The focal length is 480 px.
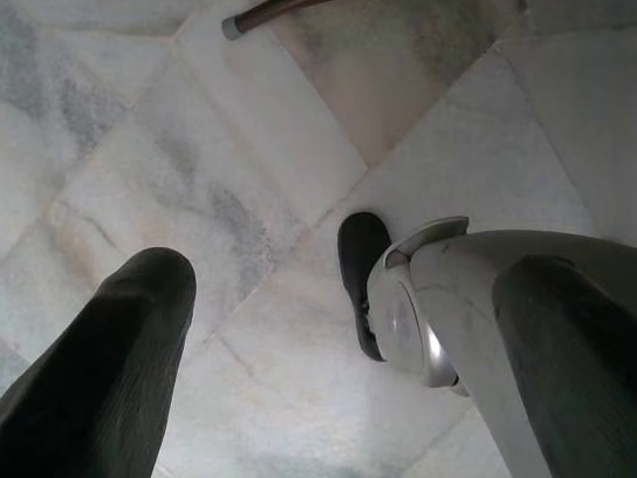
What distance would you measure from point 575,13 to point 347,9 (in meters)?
0.28

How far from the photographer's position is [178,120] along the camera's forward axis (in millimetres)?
604

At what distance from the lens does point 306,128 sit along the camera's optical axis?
603mm

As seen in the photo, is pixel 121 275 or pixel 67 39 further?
pixel 67 39

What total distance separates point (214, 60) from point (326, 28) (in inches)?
5.68

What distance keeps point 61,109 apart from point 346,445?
1.867ft

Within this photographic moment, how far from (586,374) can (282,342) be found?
0.56 metres

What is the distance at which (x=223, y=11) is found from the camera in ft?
1.97

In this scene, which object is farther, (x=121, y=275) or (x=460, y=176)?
(x=460, y=176)

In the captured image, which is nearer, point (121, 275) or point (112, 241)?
point (121, 275)

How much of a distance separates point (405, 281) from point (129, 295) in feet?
0.69

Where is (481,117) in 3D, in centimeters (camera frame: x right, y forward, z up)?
(20.4, 60.4, 15.2)

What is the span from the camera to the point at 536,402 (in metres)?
0.09

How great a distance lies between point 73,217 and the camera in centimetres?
60.8

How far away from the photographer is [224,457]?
624mm

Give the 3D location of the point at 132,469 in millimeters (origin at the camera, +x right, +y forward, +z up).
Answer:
(-28, 70, -34)

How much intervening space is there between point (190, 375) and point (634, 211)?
60.9cm

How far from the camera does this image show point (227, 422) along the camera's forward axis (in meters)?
0.62

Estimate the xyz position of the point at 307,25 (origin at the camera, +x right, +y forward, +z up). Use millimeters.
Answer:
(-14, 600, 266)

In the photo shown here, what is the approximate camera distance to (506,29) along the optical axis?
602 millimetres

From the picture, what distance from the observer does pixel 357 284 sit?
571 mm
